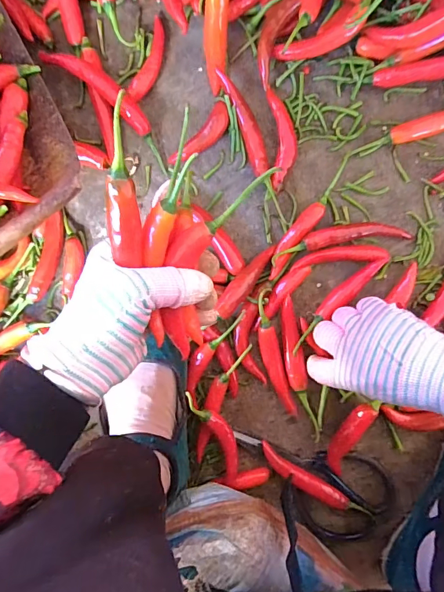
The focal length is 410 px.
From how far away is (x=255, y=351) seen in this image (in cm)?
42.7

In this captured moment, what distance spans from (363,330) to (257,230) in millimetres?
146

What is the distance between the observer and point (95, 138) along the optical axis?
40.6 centimetres

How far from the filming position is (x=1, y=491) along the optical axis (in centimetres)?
19.8

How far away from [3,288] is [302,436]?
0.345m

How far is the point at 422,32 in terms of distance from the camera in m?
0.355

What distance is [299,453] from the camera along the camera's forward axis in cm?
44.4

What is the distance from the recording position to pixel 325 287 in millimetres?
426

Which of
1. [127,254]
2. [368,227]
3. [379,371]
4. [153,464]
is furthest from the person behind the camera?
[368,227]

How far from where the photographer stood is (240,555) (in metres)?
0.319

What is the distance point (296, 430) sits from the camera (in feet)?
1.447

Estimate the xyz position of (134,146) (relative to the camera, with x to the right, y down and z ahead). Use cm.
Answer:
(-8.8, -15.0, 41.1)

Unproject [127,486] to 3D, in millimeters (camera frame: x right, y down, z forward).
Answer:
(-58, 116, 251)

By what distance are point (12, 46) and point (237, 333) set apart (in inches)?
12.98

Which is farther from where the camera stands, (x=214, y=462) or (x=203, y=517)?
(x=214, y=462)

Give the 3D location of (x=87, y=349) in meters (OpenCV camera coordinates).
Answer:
(-0.079, 0.031, 0.242)

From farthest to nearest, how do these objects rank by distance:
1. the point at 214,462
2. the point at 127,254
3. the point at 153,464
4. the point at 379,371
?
the point at 214,462 → the point at 379,371 → the point at 153,464 → the point at 127,254

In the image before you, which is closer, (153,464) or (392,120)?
(153,464)

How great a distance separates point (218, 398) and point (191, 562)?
145mm

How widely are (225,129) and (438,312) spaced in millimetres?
274

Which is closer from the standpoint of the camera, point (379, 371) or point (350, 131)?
point (379, 371)

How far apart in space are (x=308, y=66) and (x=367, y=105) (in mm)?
69

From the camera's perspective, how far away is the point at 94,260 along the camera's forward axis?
0.883 ft
